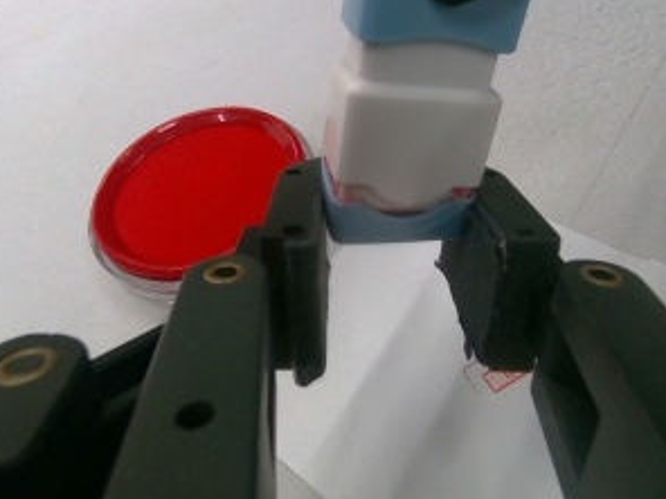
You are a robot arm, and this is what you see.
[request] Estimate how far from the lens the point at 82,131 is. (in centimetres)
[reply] about 22.4 centimetres
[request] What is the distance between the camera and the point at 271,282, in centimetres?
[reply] about 8.1 centimetres
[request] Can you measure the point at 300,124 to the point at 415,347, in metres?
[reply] about 0.107 metres
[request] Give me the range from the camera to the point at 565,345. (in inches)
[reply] about 2.9 inches
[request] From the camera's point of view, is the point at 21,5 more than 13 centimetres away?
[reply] yes
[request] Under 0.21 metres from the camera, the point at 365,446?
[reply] yes
